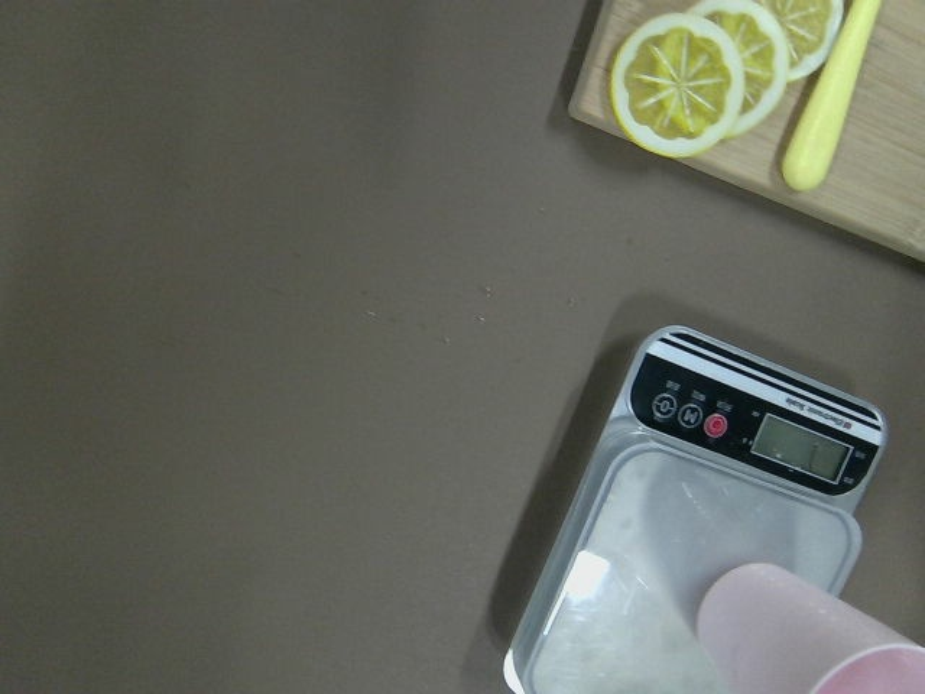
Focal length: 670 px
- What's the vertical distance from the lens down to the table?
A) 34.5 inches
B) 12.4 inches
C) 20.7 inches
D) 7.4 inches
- B) 12.4 inches
